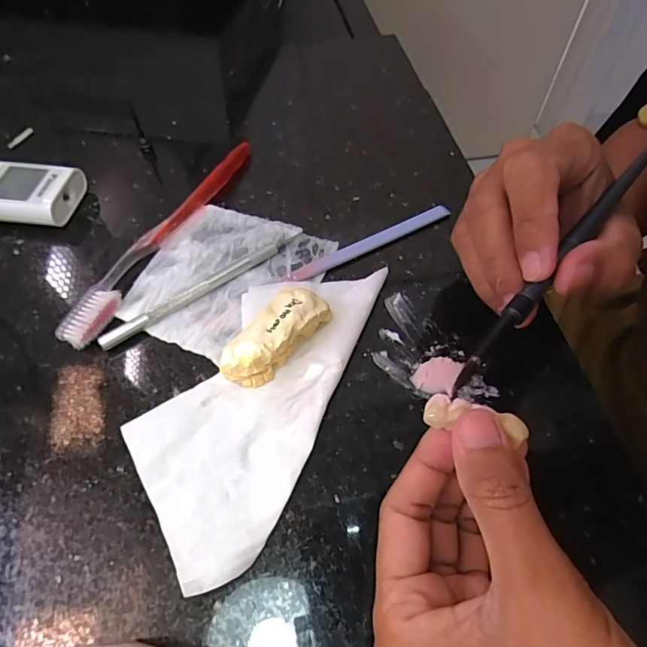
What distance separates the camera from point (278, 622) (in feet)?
0.582

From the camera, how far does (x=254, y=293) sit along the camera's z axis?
260 mm

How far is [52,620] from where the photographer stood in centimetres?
17.9

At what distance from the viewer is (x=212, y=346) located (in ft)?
0.806

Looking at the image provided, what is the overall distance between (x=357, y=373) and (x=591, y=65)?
4.959 ft

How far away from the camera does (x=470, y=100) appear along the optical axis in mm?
1428

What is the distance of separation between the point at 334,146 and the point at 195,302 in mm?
169

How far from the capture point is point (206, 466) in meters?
0.210

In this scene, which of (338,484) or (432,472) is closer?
(432,472)

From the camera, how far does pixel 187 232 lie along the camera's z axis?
293mm

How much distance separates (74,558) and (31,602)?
0.066ft

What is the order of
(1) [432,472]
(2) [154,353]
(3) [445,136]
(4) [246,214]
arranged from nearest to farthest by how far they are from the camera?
1. (1) [432,472]
2. (2) [154,353]
3. (4) [246,214]
4. (3) [445,136]

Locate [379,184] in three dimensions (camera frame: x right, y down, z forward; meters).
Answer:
(0.040, -0.099, 0.318)

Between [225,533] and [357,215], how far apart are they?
20.9 centimetres

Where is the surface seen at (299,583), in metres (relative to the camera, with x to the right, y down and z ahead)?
(-0.010, 0.108, 0.185)

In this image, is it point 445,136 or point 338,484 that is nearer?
point 338,484

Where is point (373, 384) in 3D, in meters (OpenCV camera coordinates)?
(0.026, 0.032, 0.235)

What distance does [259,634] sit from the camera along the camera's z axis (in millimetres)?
175

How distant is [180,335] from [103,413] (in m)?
0.055

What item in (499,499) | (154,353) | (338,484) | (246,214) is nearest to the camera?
(499,499)

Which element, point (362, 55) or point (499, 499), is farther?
point (362, 55)

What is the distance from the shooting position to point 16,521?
0.657 ft

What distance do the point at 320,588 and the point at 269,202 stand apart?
0.773 ft
